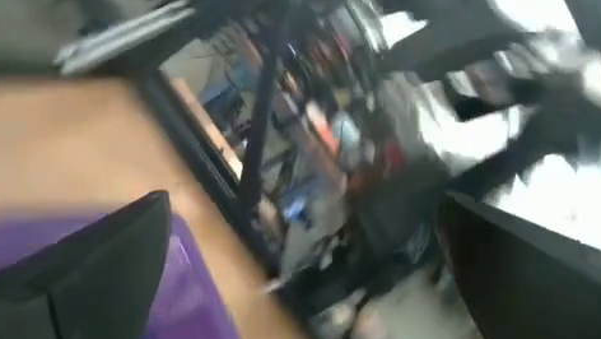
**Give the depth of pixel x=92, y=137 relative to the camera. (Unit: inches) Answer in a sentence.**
It's 12.2 inches away.

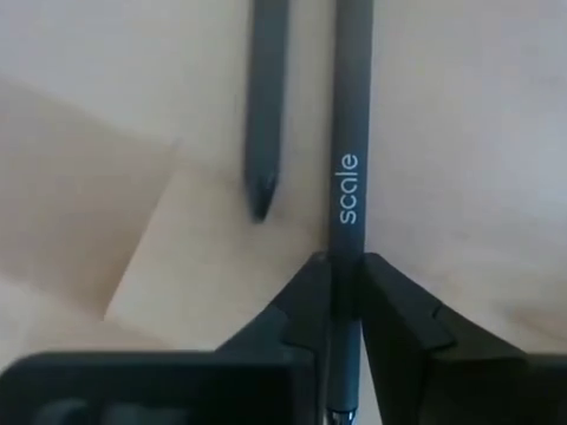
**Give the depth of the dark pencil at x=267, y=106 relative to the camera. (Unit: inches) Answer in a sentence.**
It's 3.6 inches away.

